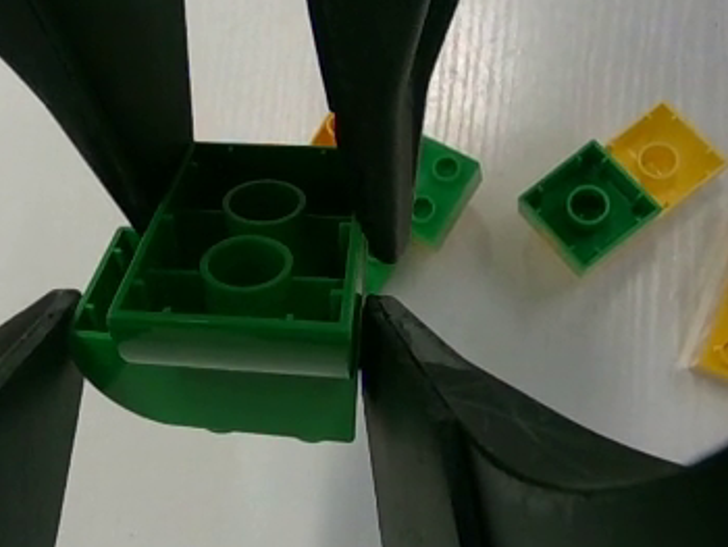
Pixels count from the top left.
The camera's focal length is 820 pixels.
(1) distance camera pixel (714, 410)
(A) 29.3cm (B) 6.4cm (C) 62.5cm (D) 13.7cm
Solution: (A) 29.3cm
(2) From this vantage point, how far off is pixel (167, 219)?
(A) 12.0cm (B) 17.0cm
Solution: (A) 12.0cm
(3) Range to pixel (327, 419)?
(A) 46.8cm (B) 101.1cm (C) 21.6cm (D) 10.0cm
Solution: (D) 10.0cm
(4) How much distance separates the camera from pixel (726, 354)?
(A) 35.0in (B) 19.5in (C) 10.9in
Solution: (C) 10.9in
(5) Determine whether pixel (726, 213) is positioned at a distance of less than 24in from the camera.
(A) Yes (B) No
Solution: (A) Yes
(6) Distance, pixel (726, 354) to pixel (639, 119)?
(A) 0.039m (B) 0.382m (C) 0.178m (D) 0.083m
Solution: (D) 0.083m
